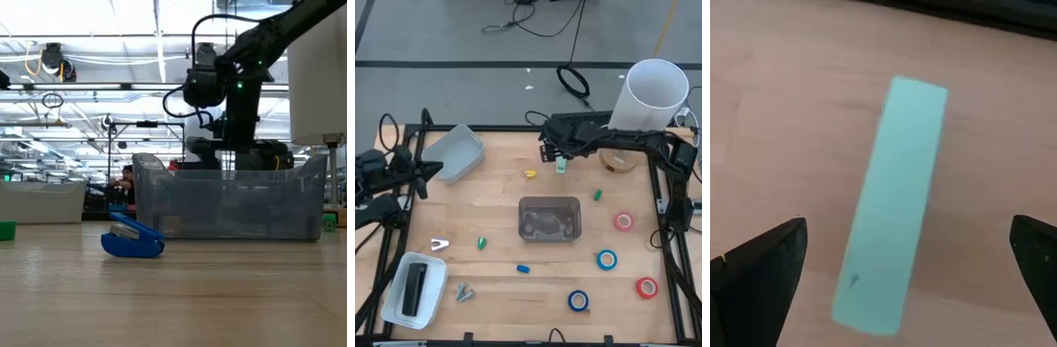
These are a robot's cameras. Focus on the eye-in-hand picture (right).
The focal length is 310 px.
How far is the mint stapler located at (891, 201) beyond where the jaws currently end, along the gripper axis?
Approx. 2.0 cm

